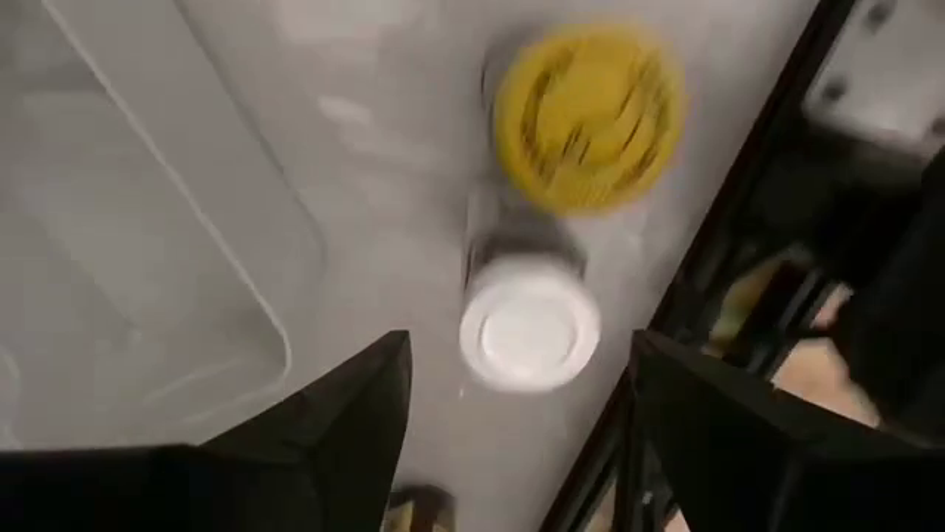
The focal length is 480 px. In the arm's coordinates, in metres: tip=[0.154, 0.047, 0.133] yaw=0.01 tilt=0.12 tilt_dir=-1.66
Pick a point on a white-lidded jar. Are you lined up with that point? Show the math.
White-lidded jar: at (527, 324)
Going straight down, the gripper lands at: (517, 268)
Gap right in the image ≈ 0.004 m
Gap up in the image ≈ -0.017 m
Image right, in the arm's axes = (cos(yaw), sin(yaw)) = (cos(0.01), sin(0.01)) = (1.000, 0.010)
Image up, in the arm's axes = (-sin(yaw), cos(yaw)) = (-0.010, 1.000)
Move = gap right * image right + gap up * image up = 0.004 * (1.000, 0.010) + (-0.017) * (-0.010, 1.000) = (0.004, -0.017) m
New position = tip + move = (0.154, 0.047) + (0.004, -0.017) = (0.158, 0.030) m
Length of the move = sqrt(0.004^2 + (-0.017)^2) = 0.017 m
Lined up (within 0.02 m)? 0.017 < 0.02, so yes
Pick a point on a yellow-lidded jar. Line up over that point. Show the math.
Yellow-lidded jar: at (588, 96)
Going straight down, the gripper lands at: (517, 268)
Gap right in the image ≈ 0.015 m
Gap up in the image ≈ 0.050 m
Image right, in the arm's axes = (cos(yaw), sin(yaw)) = (cos(0.01), sin(0.01)) = (1.000, 0.010)
Image up, in the arm's axes = (-sin(yaw), cos(yaw)) = (-0.010, 1.000)
Move = gap right * image right + gap up * image up = 0.015 * (1.000, 0.010) + 0.050 * (-0.010, 1.000) = (0.014, 0.050) m
New position = tip + move = (0.154, 0.047) + (0.014, 0.050) = (0.168, 0.097) m
Length of the move = sqrt(0.014^2 + 0.050^2) = 0.052 m
Lined up before the move (within 0.02 m)? 0.052 >= 0.02, so no
